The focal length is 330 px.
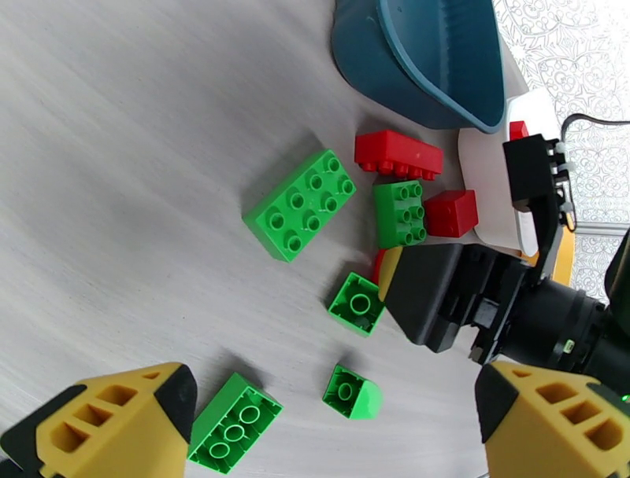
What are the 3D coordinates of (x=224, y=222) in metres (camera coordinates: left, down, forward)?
(0.054, -0.005, 0.176)

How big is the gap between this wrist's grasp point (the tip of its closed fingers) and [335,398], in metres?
0.15

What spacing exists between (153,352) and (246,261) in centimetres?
7.6

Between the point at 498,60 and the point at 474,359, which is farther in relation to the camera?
the point at 498,60

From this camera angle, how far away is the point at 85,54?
0.380 feet

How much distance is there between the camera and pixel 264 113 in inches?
7.34

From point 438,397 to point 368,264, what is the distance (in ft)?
0.68

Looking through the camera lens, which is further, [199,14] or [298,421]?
[298,421]

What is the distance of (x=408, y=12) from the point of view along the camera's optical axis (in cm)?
26.0

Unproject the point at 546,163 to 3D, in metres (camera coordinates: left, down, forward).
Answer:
(-0.136, -0.041, 0.164)

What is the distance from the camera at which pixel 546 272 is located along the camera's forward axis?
0.17 metres

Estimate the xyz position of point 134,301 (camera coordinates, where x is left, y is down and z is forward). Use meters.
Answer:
(0.097, 0.036, 0.145)

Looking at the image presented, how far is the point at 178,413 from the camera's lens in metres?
0.08

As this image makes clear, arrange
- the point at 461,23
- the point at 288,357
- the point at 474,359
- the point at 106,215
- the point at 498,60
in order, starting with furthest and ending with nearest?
1. the point at 461,23
2. the point at 498,60
3. the point at 288,357
4. the point at 474,359
5. the point at 106,215

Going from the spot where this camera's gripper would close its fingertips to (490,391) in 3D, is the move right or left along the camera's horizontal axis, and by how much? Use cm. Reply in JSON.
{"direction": "right", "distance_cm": 4.8}

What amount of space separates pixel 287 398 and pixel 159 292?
114mm

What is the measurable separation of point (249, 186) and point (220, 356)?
0.327ft

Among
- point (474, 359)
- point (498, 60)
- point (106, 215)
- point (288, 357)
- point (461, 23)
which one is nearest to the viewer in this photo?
point (106, 215)

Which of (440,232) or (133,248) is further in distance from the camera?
(440,232)

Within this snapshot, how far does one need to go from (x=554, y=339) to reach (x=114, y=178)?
9.70 inches

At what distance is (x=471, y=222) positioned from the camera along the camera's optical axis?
27.6 centimetres

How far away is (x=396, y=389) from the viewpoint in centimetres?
27.5

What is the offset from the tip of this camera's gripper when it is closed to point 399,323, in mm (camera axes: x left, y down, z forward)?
(-41, 5, 94)

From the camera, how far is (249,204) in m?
0.18

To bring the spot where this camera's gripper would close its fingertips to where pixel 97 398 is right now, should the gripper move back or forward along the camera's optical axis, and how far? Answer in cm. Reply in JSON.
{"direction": "back", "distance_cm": 3.2}

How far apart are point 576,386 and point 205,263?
0.17 m

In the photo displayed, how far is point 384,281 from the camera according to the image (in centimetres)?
20.3
